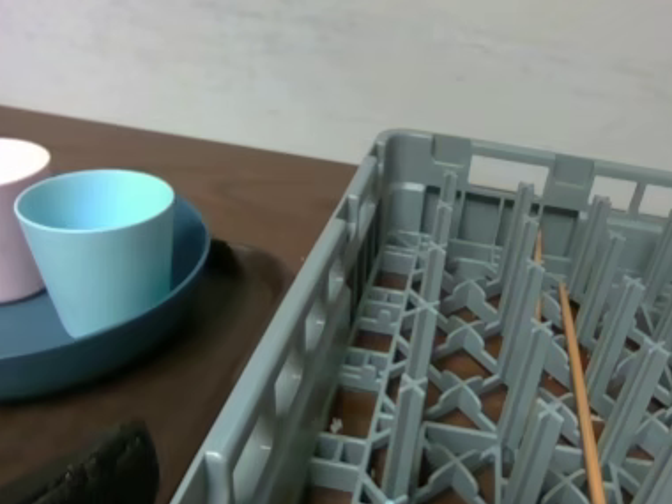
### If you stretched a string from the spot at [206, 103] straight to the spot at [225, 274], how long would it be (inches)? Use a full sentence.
Measured in 3D, the distance from the spot at [206, 103] to the spot at [225, 274] is 10.9 in.

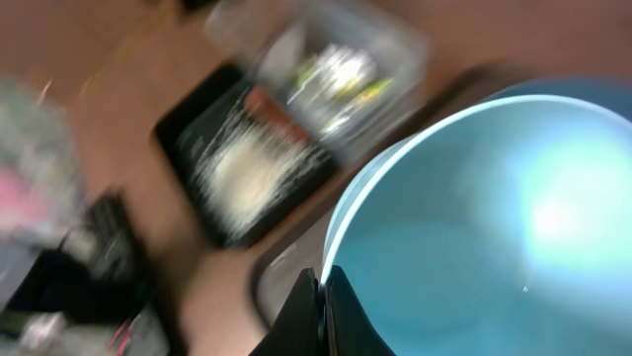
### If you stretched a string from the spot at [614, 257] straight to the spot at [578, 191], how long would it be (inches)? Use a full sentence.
Measured in 3D, the distance from the spot at [614, 257] to the spot at [578, 191] is 1.0 in.

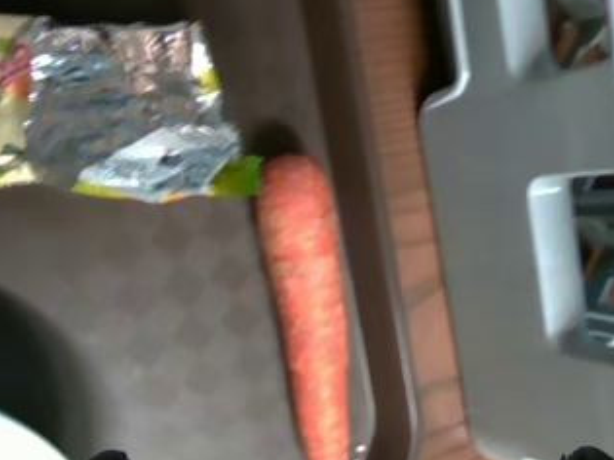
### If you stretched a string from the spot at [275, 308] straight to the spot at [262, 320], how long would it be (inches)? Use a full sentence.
Measured in 3D, the distance from the spot at [275, 308] to the spot at [262, 320] is 0.3 in.

